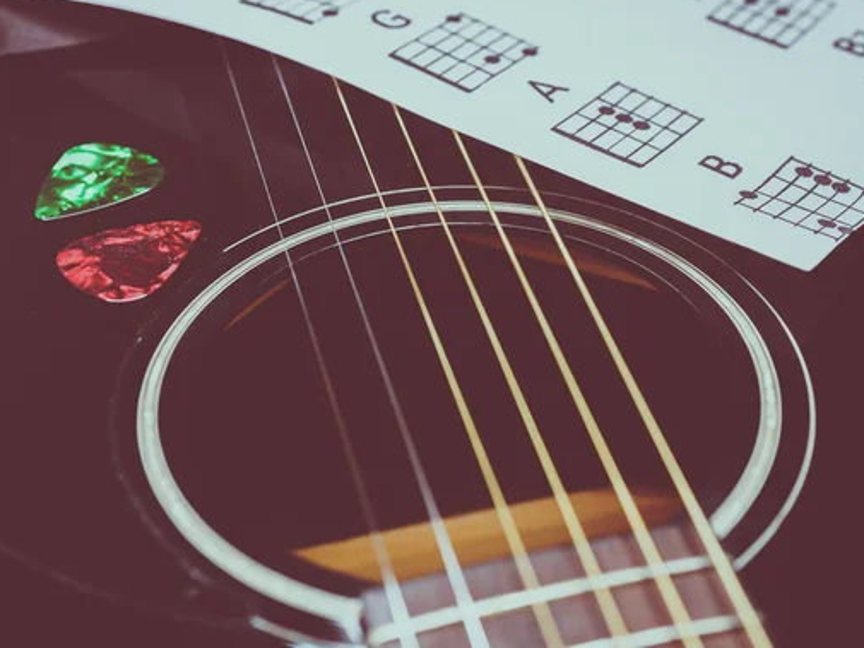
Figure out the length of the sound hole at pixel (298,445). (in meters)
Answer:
Around 0.105 m.
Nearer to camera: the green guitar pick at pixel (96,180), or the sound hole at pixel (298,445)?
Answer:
The sound hole.
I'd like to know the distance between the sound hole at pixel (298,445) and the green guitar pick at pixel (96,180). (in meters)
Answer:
Around 0.077 m.
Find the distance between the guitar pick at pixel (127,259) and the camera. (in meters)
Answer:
Around 0.253 m.
